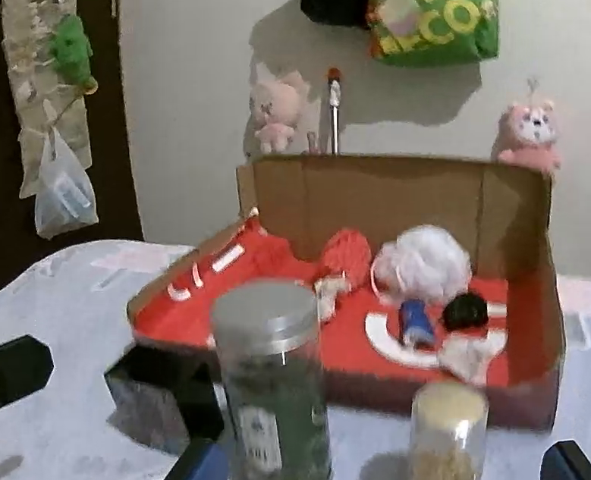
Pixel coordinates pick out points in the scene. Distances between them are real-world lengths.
The vector from the point at <432, 127> to the point at <129, 441> has a length of 1.23 m.
From where the picture was taken, the point at <224, 189> is about 1.66 m away.
The point at <370, 338> sits 0.41 m from the camera.
The image puts the point at <64, 302> at a depth of 0.57 m.
The scene depth at the point at <573, 232> is 1.24 m.
Given the point at <432, 127> and the point at <102, 163>, the farther one from the lens is the point at <102, 163>.
Looking through the camera, the point at <129, 441> is about 0.32 m away.
The vector from the point at <224, 189> to the point at <370, 338> has a length of 1.32 m.
